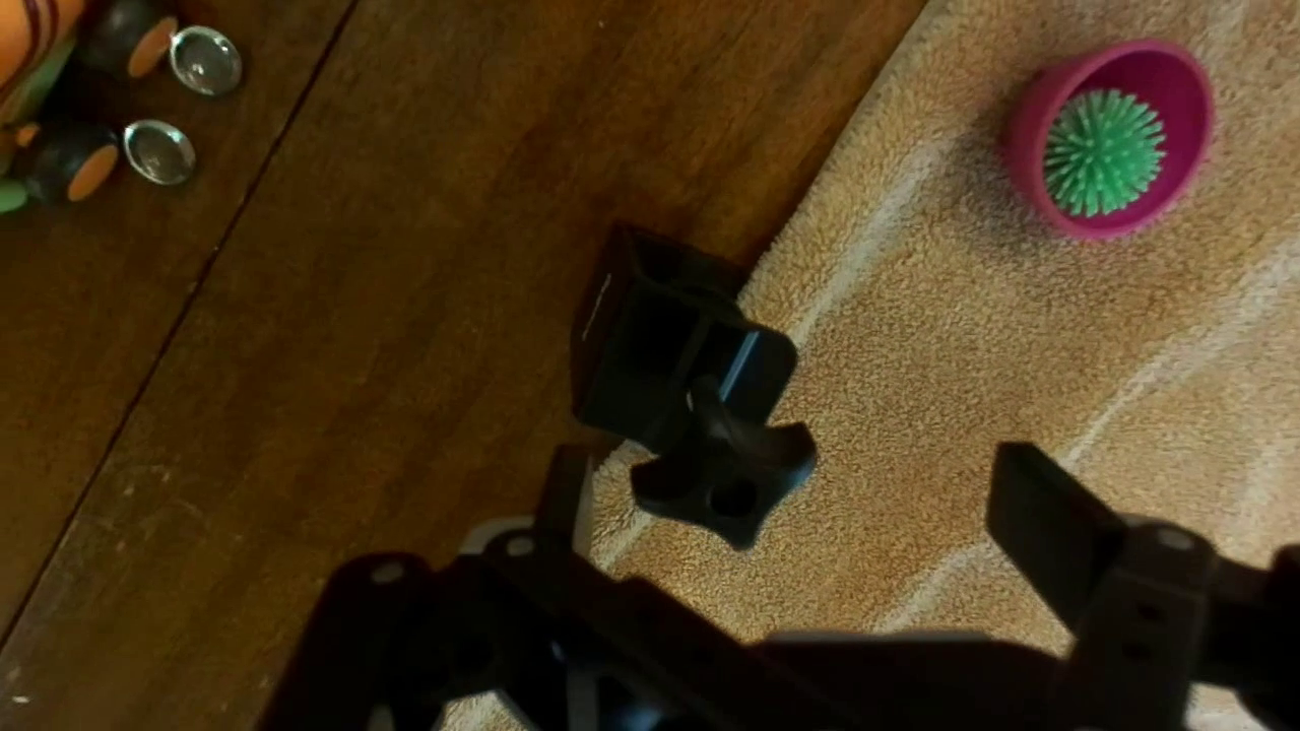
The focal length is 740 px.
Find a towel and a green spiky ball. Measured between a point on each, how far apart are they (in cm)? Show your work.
Towel: at (986, 331), depth ~ 28.9 cm
Green spiky ball: at (1103, 155), depth ~ 22.5 cm
Offset in the image plane ~ 5.0 cm
Depth offset = 28.9 - 22.5 = 6.4 cm
Distance = sqrt(offset in the image plane**2 + depth offset**2) = sqrt(5.0**2 + 6.4**2) = 8.1 cm
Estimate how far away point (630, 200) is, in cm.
25.5
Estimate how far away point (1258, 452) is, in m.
0.33
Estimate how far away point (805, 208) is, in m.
0.26
